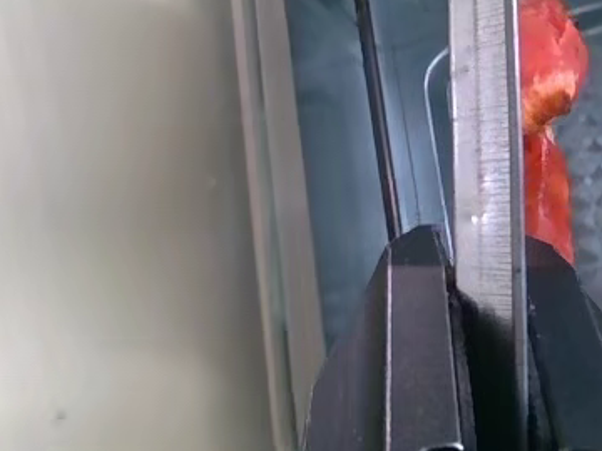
Q: Given pixel (477,97) and pixel (126,7), return the one farther from the camera.
A: pixel (126,7)
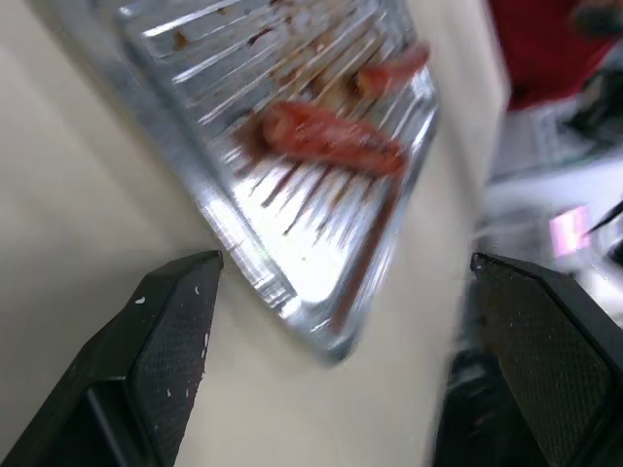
Q: Given pixel (540,351) and pixel (359,180), return the one farther from the camera.
A: pixel (359,180)
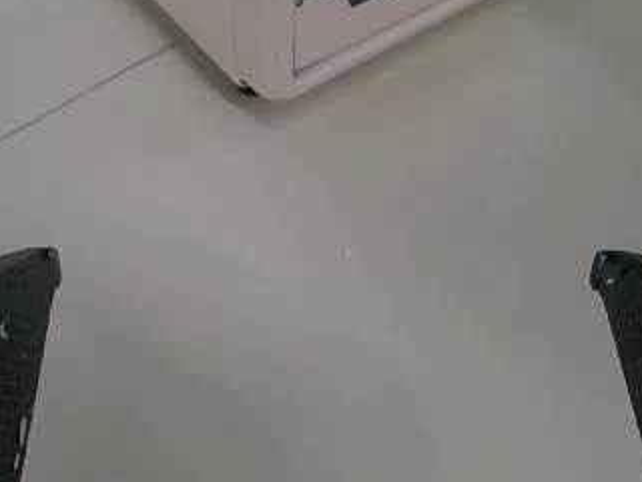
Q: Given pixel (265,143) and pixel (267,23), return the one farther from the camera.
A: pixel (265,143)
